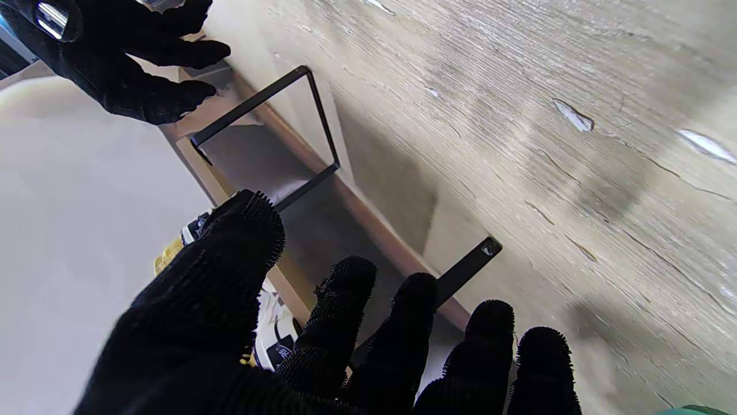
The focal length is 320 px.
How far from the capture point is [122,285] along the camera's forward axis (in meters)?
0.528

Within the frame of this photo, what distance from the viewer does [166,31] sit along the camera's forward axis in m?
0.252

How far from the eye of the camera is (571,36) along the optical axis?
0.364ft

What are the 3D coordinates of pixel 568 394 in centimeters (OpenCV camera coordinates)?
(6.6, 5.5, 9.9)

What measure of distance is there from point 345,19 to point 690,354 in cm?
28.7

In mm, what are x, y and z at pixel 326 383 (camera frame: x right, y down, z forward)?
(-11, 53, 103)

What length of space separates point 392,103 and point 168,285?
0.222 metres

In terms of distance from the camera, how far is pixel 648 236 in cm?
13.6

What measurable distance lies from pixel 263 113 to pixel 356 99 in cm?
45.4

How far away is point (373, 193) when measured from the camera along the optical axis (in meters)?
0.459

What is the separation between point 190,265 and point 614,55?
142mm

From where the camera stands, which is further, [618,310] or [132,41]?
[132,41]

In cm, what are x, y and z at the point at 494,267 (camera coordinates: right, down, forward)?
(12.1, 4.2, 28.4)

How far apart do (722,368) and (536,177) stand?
0.123 metres

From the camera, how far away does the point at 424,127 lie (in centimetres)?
23.2

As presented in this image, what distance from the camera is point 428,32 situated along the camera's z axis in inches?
6.62

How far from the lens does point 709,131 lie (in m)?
0.095

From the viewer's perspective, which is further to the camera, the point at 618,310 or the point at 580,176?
the point at 618,310

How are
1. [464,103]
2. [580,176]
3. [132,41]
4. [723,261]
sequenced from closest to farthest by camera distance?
[723,261] → [580,176] → [464,103] → [132,41]

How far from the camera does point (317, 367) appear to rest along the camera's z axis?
0.343ft

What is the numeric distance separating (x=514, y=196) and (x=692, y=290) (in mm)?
91

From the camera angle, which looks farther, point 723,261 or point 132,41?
point 132,41

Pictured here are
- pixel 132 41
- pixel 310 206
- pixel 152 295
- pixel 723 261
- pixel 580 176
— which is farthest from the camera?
pixel 310 206
